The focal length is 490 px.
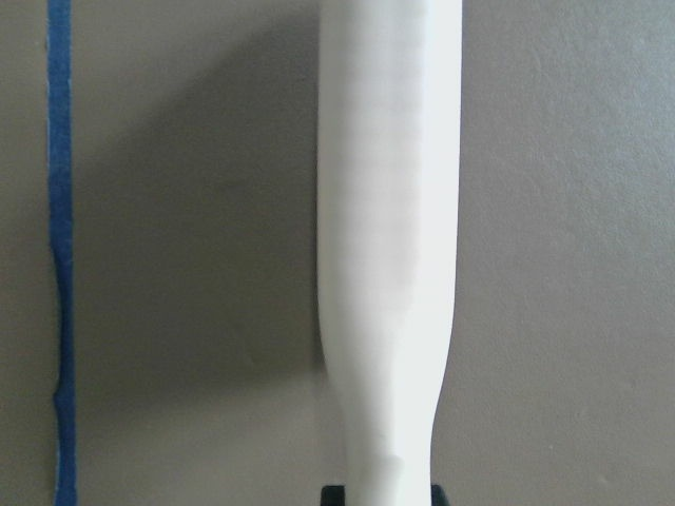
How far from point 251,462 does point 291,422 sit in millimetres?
24

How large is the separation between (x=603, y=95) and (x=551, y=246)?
6.4 centimetres

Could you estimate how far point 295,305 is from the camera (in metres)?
0.203

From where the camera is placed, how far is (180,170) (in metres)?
0.203

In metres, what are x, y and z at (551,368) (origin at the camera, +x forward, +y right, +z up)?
(0.201, 0.088, -0.048)

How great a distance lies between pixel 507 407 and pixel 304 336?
0.089m

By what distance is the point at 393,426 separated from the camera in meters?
0.102

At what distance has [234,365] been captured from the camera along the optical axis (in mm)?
205

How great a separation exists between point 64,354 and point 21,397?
0.027 meters

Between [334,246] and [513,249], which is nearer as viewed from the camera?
[334,246]

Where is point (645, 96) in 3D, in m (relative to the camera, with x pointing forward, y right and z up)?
(0.197, 0.124, 0.063)

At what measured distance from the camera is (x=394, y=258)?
10.3cm

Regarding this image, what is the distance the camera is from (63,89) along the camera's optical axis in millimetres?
203

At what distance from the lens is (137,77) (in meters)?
0.202

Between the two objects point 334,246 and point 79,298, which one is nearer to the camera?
point 334,246

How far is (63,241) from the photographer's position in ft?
0.671

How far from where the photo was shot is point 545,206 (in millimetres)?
199

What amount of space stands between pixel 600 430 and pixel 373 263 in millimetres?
158

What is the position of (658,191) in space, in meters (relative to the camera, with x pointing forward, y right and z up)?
(0.198, 0.130, 0.024)

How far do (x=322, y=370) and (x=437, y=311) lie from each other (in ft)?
0.350

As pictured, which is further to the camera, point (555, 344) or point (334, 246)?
point (555, 344)
